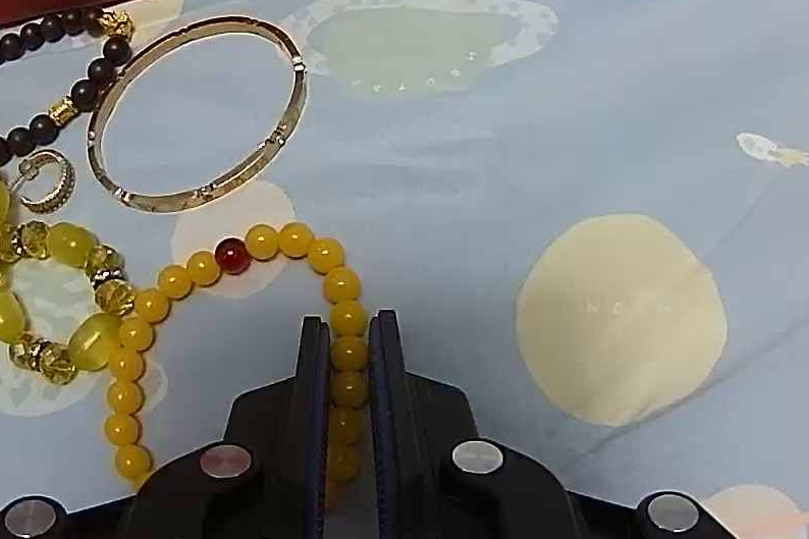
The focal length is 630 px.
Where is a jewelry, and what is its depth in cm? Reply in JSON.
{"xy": [168, 203], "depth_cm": 14.9}
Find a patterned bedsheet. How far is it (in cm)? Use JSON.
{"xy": [729, 125], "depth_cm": 13.7}
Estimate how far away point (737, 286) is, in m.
0.119
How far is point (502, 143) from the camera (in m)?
0.144
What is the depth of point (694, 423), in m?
0.107
